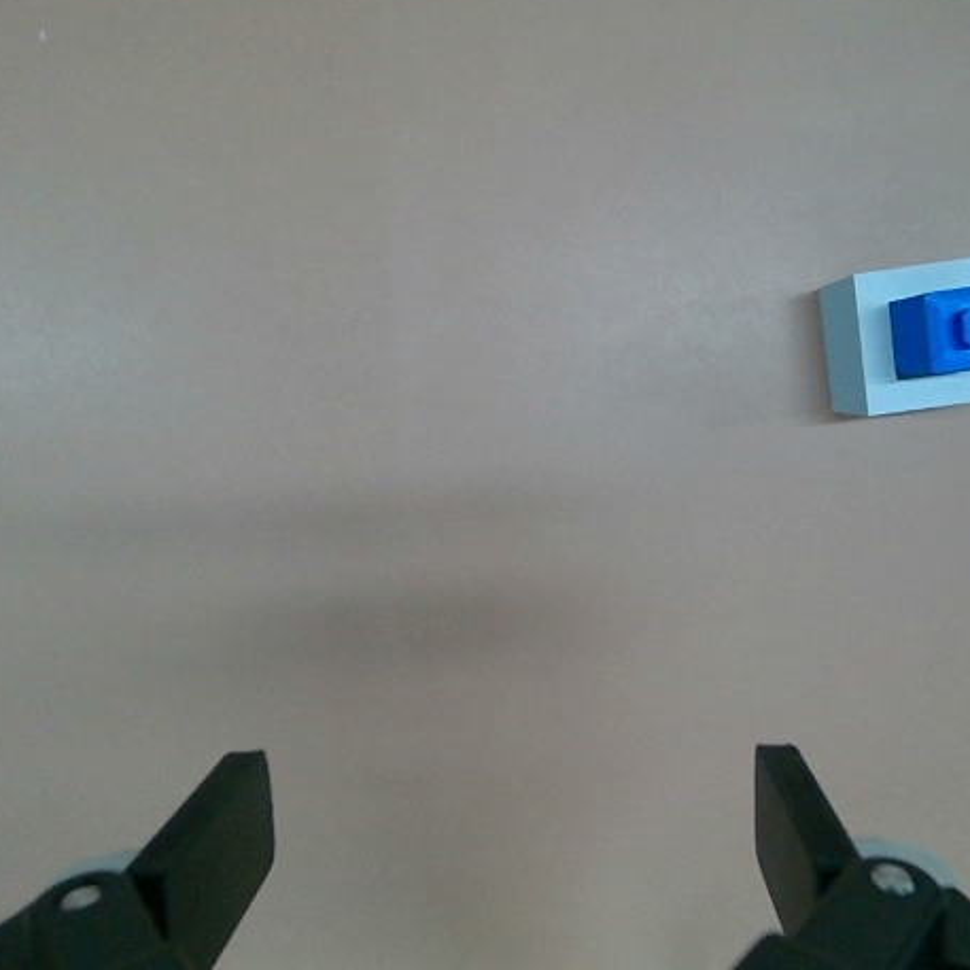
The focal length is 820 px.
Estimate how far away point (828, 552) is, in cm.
60.3
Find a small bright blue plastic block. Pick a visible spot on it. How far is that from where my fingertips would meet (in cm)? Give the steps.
Where the fingertips would meet: pixel (520, 743), depth ≈ 15.5 cm
Small bright blue plastic block: pixel (947, 332), depth ≈ 45.7 cm
Ahead = object depth − fingertip depth = 45.7 − 15.5 = 30.2 cm
Right of the fingertips ≈ 22.0 cm
Down from the fingertips ≈ -12.6 cm
Straight-line distance = √(ahead² + right² + down²) = √(30.2² + 22.0² + (-12.6)²) = 39.4 cm
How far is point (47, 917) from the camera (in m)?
0.093
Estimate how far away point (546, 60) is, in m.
0.575
